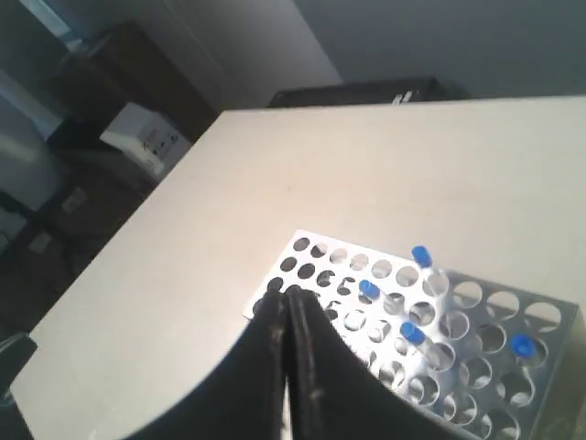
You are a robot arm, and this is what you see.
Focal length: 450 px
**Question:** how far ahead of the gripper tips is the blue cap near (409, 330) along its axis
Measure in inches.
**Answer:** 7.9

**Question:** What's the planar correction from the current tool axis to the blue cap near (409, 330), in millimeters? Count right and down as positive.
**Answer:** (97, 151)

